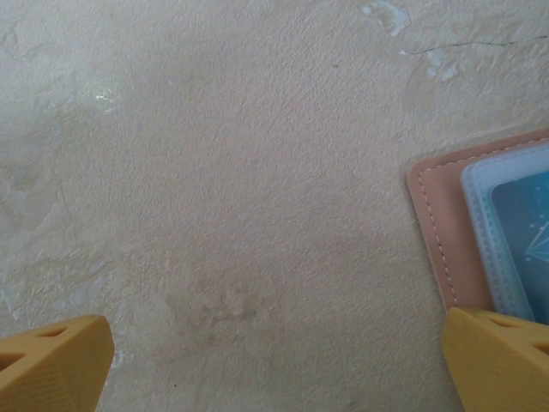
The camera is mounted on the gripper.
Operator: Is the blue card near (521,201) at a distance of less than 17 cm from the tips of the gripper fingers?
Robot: yes
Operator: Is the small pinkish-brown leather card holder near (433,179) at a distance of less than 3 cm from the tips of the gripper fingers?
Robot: no
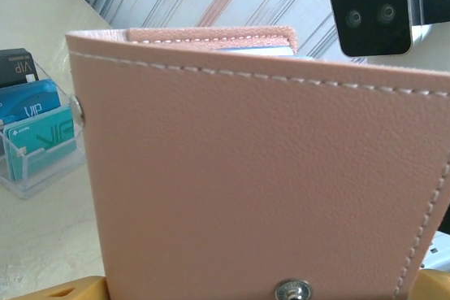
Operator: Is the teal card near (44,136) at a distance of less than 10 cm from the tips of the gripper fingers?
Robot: no
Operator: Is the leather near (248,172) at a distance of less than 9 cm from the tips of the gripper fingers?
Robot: yes
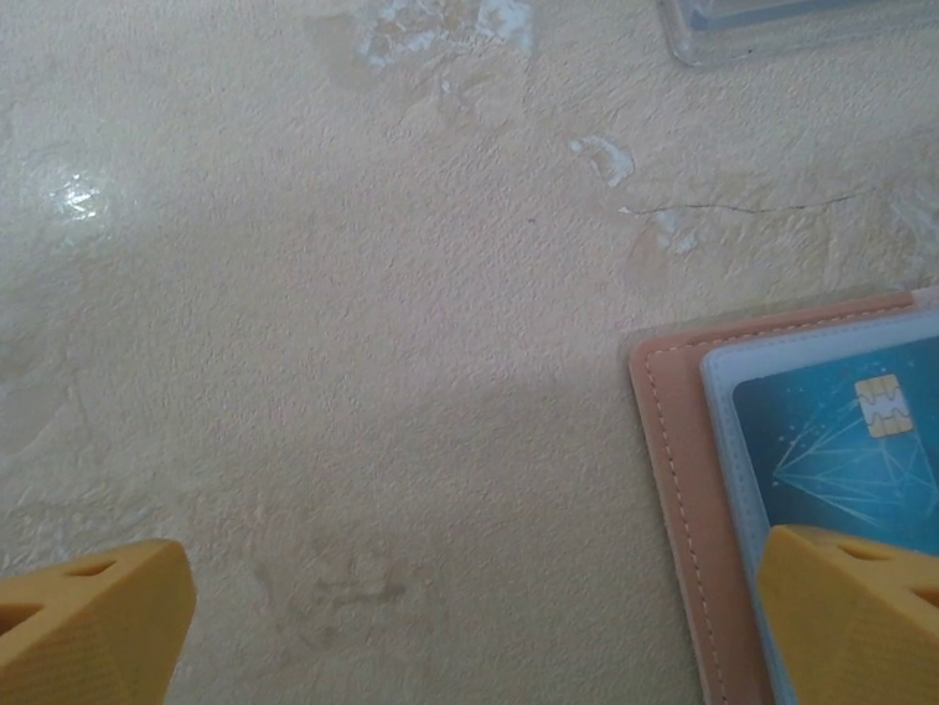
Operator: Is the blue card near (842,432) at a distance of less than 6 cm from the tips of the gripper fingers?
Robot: no
